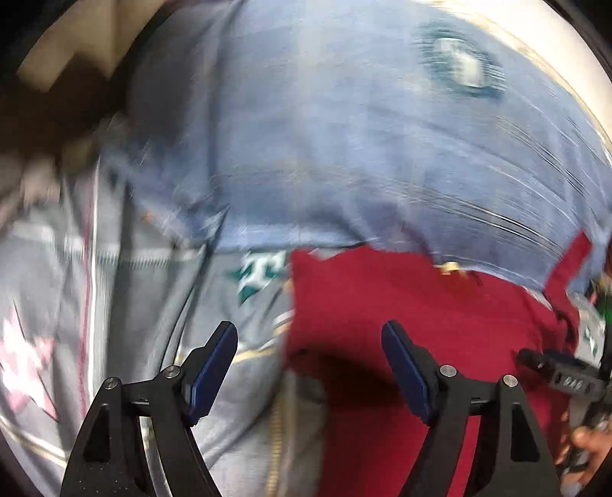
Does the point at (355, 309) appear closer to the camera than the point at (370, 274) in this picture? yes
Is the gap between the camera and the point at (490, 129) smaller than 12 cm? no
What depth would a depth sensor at the camera report for the point at (299, 277)? Use cm. Digits only. 27.9
Let me check the distance from the point at (355, 309) to the point at (478, 411). Use cm. Digits only. 18.8
Does the camera see the point at (410, 148) from a shorter distance than the point at (478, 411)? no
What distance separates the point at (310, 199) from the camera? Use cm. Digits only. 31.3
